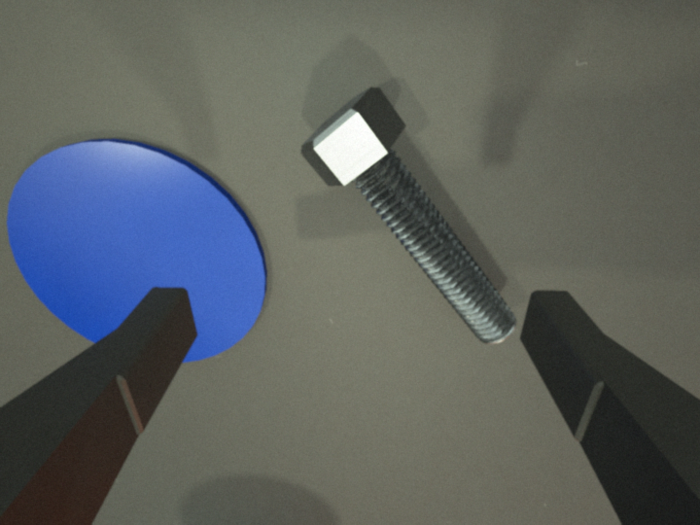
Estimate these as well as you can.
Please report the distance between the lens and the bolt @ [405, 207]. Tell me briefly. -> The bolt @ [405, 207] appears at a camera distance of 4.6 inches.
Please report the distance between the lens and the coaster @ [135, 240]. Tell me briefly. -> The coaster @ [135, 240] appears at a camera distance of 5.6 inches.
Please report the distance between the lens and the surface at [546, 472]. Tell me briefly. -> The surface at [546, 472] appears at a camera distance of 8.1 inches.
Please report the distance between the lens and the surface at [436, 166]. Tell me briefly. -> The surface at [436, 166] appears at a camera distance of 5.1 inches.
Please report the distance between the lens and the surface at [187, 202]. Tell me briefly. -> The surface at [187, 202] appears at a camera distance of 5.3 inches.
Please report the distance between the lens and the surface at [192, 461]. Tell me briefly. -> The surface at [192, 461] appears at a camera distance of 8.4 inches.
